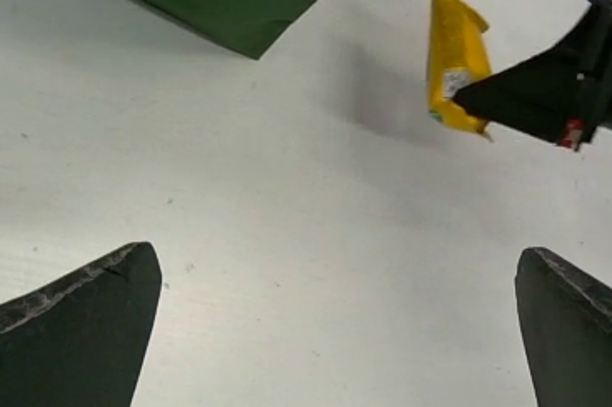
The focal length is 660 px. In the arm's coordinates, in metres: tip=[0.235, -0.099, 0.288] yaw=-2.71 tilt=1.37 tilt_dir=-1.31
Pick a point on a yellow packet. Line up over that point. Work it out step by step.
Yellow packet: at (457, 25)
Going straight down, the gripper lands at: (10, 378)
Gap right in the image ≈ 0.226 m
Gap up in the image ≈ 0.265 m
Image right, in the arm's axes = (cos(yaw), sin(yaw)) = (cos(-2.71), sin(-2.71)) = (-0.908, -0.418)
Image up, in the arm's axes = (-sin(yaw), cos(yaw)) = (0.418, -0.908)
Move = gap right * image right + gap up * image up = 0.226 * (-0.908, -0.418) + 0.265 * (0.418, -0.908) = (-0.094, -0.335) m
Goal = tip + move = (0.235, -0.099) + (-0.094, -0.335) = (0.141, -0.434) m
Length of the move = sqrt((-0.094)^2 + (-0.335)^2) = 0.348 m
Already lined up (within 0.02 m)? 0.348 >= 0.02, so no
